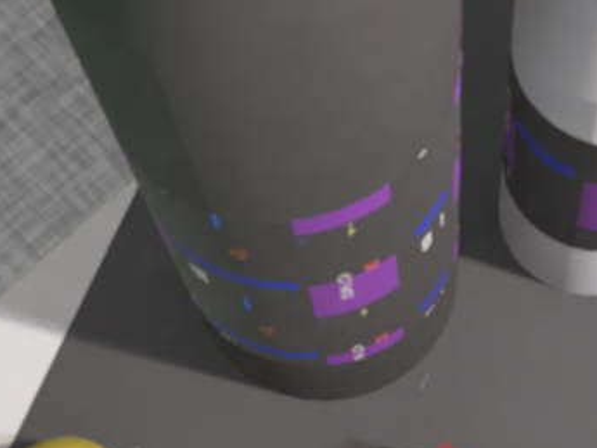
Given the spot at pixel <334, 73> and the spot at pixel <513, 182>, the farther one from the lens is the spot at pixel <513, 182>.
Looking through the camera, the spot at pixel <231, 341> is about 454 mm away.
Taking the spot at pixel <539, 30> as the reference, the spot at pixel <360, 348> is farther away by 74 mm.
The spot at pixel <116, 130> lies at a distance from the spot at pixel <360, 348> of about 132 mm.
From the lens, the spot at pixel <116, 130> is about 335 mm away.
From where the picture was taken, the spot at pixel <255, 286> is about 385 mm away.
